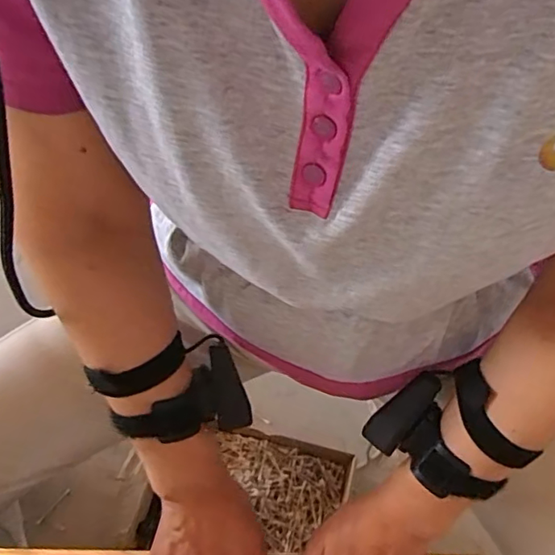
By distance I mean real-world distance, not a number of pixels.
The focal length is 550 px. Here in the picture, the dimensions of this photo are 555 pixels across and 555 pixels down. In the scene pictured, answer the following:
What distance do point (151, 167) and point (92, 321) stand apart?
14.1cm

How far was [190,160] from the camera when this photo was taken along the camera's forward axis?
23.5 centimetres

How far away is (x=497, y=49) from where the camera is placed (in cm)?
17.9

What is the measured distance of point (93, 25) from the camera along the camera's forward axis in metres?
0.215

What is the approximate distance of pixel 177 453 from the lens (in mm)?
418

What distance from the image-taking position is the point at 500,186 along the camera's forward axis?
0.693 ft

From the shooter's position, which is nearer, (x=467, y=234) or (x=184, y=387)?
(x=467, y=234)

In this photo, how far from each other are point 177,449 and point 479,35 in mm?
347

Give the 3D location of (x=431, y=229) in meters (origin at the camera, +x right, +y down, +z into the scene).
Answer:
(0.065, -0.020, 0.233)

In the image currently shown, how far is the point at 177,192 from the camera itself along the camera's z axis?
0.257 metres

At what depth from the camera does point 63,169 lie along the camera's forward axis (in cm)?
30.2

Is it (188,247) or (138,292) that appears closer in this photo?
(138,292)

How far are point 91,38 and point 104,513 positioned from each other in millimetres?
859

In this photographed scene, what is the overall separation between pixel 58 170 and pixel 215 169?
112mm

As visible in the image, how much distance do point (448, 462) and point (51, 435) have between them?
34.5cm

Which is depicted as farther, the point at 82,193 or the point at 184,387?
the point at 184,387

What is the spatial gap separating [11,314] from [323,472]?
653 millimetres

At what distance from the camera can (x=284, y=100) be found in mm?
215

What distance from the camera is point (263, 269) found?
28.6cm

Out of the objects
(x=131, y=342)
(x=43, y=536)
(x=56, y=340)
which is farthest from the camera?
(x=43, y=536)

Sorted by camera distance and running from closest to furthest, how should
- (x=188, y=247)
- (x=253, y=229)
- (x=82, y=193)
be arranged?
(x=253, y=229), (x=82, y=193), (x=188, y=247)

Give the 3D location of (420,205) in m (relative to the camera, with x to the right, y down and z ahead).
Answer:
(0.059, -0.028, 0.227)

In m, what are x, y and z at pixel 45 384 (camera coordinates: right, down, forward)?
(-0.211, 0.099, 0.498)
